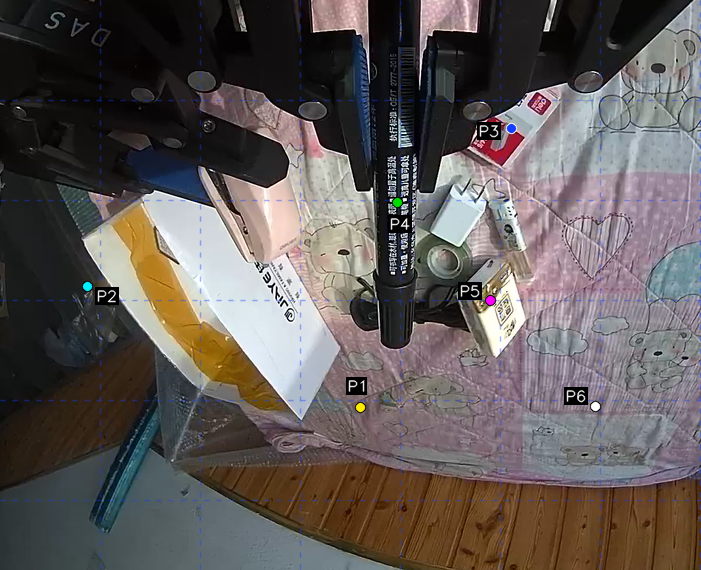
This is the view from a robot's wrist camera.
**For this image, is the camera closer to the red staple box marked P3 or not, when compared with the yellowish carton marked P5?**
Yes

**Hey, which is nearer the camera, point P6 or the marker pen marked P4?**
The marker pen marked P4

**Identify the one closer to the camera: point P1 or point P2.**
Point P1

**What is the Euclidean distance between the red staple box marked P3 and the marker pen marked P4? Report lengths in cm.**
Approximately 16.4cm

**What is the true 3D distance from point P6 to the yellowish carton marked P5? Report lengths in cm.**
Approximately 25.8cm

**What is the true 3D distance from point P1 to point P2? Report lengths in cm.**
Approximately 152.8cm

